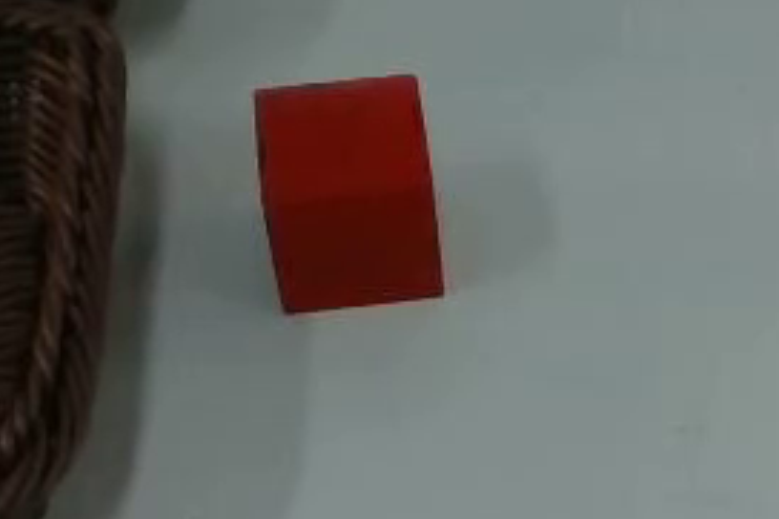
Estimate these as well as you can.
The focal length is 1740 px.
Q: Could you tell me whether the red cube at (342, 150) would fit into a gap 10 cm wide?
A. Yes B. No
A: A. Yes
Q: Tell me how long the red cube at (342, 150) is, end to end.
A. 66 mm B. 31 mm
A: A. 66 mm
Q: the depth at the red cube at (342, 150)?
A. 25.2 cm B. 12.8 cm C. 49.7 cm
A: C. 49.7 cm
